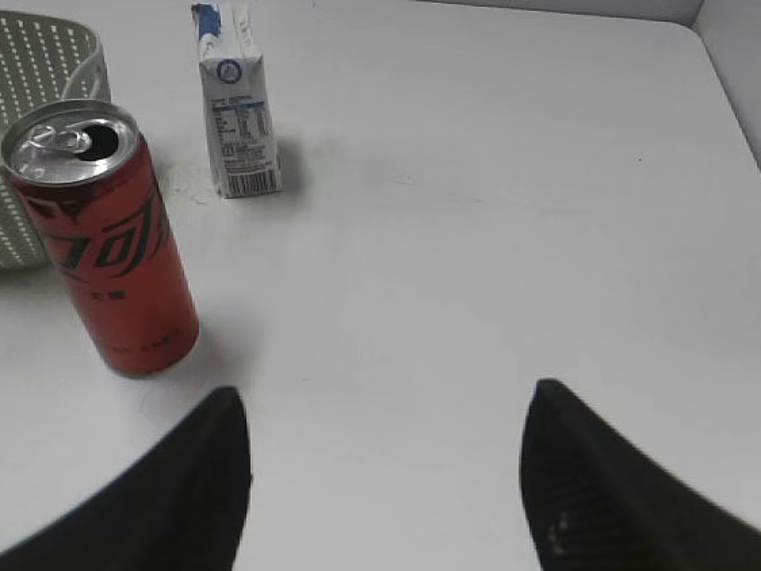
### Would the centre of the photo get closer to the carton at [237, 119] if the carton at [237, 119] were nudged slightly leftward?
No.

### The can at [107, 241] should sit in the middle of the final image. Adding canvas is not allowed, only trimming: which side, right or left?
Right.

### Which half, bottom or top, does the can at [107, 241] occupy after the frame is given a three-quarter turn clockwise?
Bottom.

